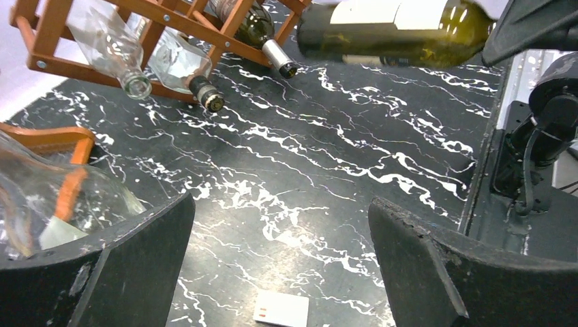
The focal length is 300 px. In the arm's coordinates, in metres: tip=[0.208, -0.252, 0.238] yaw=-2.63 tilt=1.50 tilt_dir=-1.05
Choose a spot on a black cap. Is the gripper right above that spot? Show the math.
Black cap: at (287, 71)
Spot straight below the gripper: (282, 295)
Gap right in the picture ~ 0.007 m
Gap up in the picture ~ 0.341 m
Picture right, in the arm's axes = (cos(yaw), sin(yaw)) = (cos(-2.63), sin(-2.63)) = (-0.872, -0.490)
Picture up, in the arm's axes = (-sin(yaw), cos(yaw)) = (0.490, -0.872)
Move = gap right * picture right + gap up * picture up = 0.007 * (-0.872, -0.490) + 0.341 * (0.490, -0.872) = (0.161, -0.301) m
New position = tip + move = (0.208, -0.252) + (0.161, -0.301) = (0.369, -0.553) m
Length of the move = sqrt(0.161**2 + (-0.301)**2) = 0.341 m
Lined up (within 0.02 m)? 0.341 >= 0.02, so no
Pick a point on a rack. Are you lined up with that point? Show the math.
Rack: at (51, 24)
Spot straight below the gripper: (282, 295)
Gap right in the picture ~ -0.251 m
Gap up in the picture ~ 0.236 m
Picture right, in the arm's axes = (cos(yaw), sin(yaw)) = (cos(-2.63), sin(-2.63)) = (-0.872, -0.490)
Picture up, in the arm's axes = (-sin(yaw), cos(yaw)) = (0.490, -0.872)
Move = gap right * picture right + gap up * picture up = -0.251 * (-0.872, -0.490) + 0.236 * (0.490, -0.872) = (0.335, -0.083) m
New position = tip + move = (0.208, -0.252) + (0.335, -0.083) = (0.543, -0.335) m
Length of the move = sqrt(0.335**2 + (-0.083)**2) = 0.345 m
Lined up (within 0.02 m)? 0.345 >= 0.02, so no
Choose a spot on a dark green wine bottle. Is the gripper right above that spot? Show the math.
Dark green wine bottle: at (422, 33)
Spot straight below the gripper: (282, 295)
Gap right in the picture ~ 0.144 m
Gap up in the picture ~ 0.213 m
Picture right, in the arm's axes = (cos(yaw), sin(yaw)) = (cos(-2.63), sin(-2.63)) = (-0.872, -0.490)
Picture up, in the arm's axes = (-sin(yaw), cos(yaw)) = (0.490, -0.872)
Move = gap right * picture right + gap up * picture up = 0.144 * (-0.872, -0.490) + 0.213 * (0.490, -0.872) = (-0.021, -0.256) m
New position = tip + move = (0.208, -0.252) + (-0.021, -0.256) = (0.187, -0.508) m
Length of the move = sqrt((-0.021)**2 + (-0.256)**2) = 0.257 m
Lined up (within 0.02 m)? 0.257 >= 0.02, so no
